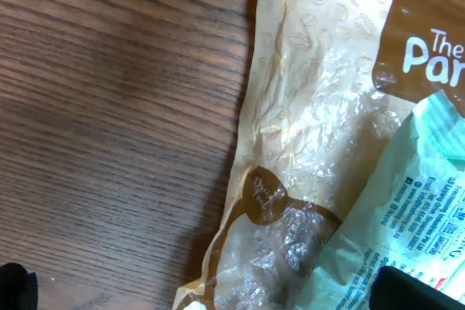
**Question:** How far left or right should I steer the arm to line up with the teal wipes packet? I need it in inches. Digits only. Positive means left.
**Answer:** -2.8

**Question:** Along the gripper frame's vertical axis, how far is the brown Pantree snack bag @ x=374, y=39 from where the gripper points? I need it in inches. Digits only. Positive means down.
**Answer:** -2.3

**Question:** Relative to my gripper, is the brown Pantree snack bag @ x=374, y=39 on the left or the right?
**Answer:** right

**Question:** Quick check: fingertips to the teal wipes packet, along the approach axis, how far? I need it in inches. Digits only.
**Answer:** 0.4

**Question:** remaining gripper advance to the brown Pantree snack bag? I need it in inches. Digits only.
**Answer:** 1.9

